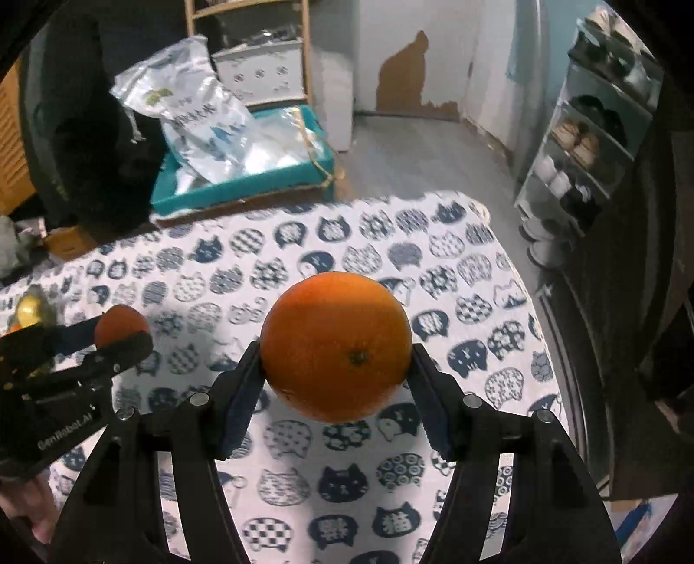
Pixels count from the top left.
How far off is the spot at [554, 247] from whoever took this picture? 0.72 m
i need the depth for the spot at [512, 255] 0.79 m
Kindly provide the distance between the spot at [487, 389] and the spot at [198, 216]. 0.52 m
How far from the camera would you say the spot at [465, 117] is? 1.36 m
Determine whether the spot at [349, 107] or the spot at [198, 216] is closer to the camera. The spot at [198, 216]
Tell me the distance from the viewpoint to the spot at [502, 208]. 0.93 m
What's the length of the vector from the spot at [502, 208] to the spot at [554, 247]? 0.29 m
